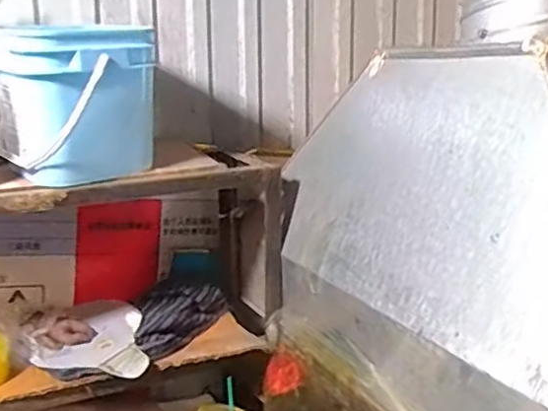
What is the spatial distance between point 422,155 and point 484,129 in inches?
3.89

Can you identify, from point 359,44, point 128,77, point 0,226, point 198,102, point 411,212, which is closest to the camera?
point 411,212

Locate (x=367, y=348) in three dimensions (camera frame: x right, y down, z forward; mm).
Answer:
(121, 185, 845)

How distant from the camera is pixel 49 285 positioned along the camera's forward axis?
44.26 inches

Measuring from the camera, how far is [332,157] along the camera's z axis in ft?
3.29

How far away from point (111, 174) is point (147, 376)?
0.989 ft

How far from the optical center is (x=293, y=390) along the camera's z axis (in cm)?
106.1

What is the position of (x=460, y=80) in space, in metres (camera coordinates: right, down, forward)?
(0.228, -0.153, 0.796)

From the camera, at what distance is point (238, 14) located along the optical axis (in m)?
1.26

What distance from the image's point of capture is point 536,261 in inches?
24.53

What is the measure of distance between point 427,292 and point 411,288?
30 millimetres

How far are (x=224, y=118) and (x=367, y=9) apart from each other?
1.295 feet

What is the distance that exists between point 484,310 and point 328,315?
1.334 ft

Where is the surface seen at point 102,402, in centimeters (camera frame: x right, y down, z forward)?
(-31.3, 35.9, 118.2)

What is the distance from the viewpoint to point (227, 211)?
1202mm

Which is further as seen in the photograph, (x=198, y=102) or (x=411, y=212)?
(x=198, y=102)

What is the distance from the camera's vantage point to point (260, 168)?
977 millimetres

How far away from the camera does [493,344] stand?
2.107 ft

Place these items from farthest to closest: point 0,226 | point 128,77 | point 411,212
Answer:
point 0,226 > point 128,77 > point 411,212

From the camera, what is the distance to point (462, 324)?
0.68m

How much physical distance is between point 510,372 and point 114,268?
2.546ft

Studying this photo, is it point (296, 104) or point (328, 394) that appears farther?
point (296, 104)
